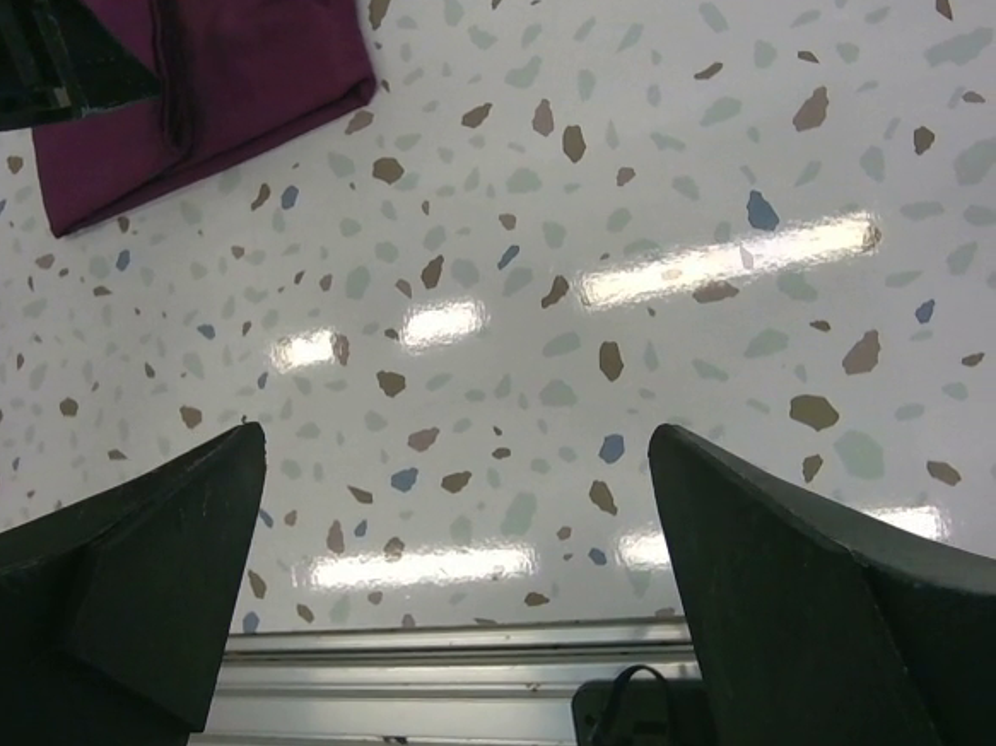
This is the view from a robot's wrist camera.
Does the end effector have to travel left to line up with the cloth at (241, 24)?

yes

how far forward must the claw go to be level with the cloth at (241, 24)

Close to 14 in.

